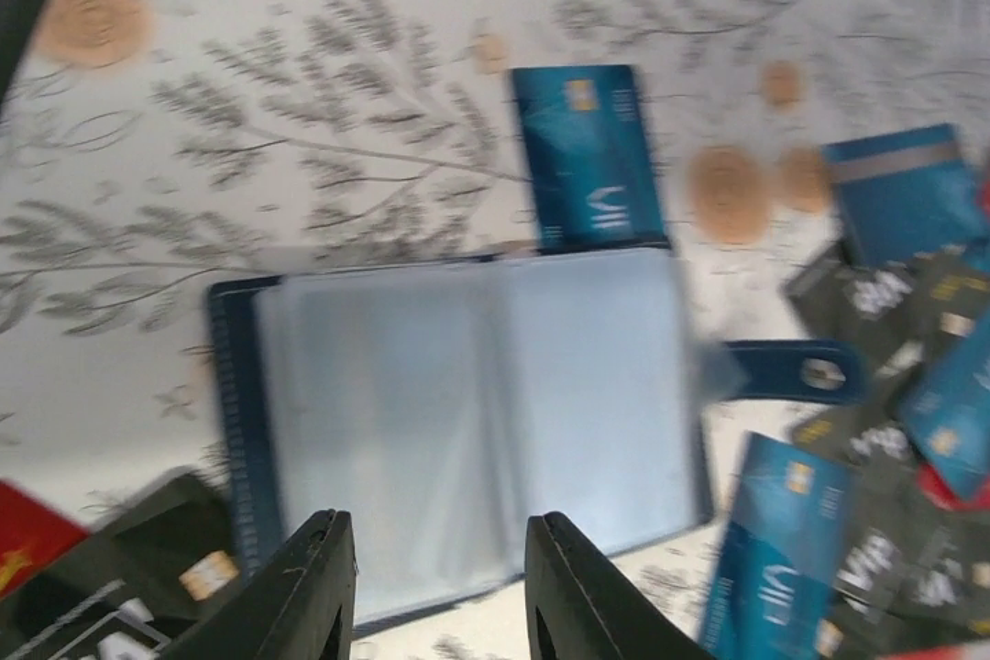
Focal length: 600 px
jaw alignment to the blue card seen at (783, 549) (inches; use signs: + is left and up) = (-5.1, -3.8)
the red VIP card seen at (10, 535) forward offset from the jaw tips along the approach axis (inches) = 1.5
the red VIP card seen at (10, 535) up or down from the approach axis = down
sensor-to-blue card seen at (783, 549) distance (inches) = 8.7
